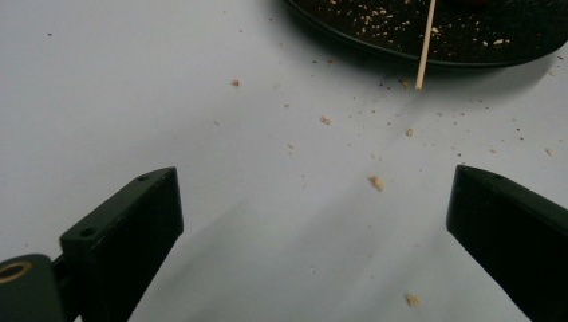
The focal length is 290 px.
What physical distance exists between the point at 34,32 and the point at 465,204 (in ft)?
0.801

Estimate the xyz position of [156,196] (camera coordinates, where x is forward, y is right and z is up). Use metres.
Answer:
(0.077, -0.034, -0.009)

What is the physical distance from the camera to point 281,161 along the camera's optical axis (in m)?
0.138

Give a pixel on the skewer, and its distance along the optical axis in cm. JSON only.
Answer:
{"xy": [425, 50], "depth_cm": 14.5}

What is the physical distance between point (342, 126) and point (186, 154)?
79 millimetres

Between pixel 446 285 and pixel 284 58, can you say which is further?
pixel 284 58

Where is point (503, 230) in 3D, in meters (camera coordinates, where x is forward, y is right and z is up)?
(0.073, 0.055, -0.017)

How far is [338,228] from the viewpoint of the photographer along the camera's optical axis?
0.123 meters

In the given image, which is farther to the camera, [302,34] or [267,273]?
[302,34]

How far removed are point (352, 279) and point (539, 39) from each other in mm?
177

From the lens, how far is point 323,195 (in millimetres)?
130

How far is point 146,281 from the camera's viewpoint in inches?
2.87

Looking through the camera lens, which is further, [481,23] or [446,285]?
[481,23]

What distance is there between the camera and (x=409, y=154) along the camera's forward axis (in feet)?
0.473

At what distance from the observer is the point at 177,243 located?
116 millimetres

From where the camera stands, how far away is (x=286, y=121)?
0.151 meters

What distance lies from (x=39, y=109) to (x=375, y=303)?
182mm

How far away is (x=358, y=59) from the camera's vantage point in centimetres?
17.9
